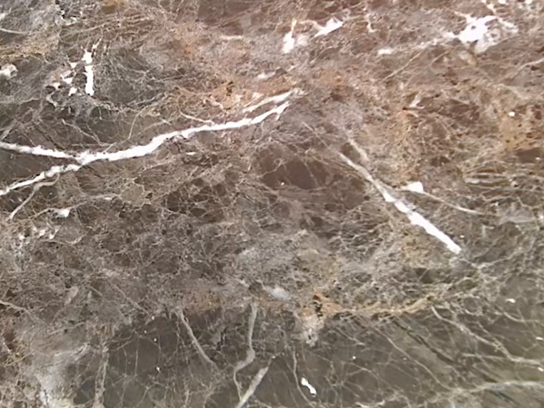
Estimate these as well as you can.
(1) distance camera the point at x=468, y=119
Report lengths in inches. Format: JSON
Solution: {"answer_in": 12.7}
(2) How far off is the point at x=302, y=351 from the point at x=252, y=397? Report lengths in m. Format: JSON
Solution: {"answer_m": 0.036}
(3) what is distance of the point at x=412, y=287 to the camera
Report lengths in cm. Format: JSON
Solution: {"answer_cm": 28.2}
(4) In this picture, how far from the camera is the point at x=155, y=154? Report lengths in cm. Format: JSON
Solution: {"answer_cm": 31.9}
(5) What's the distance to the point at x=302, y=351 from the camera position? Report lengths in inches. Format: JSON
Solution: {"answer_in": 10.6}
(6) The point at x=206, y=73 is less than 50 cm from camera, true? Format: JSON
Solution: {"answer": true}
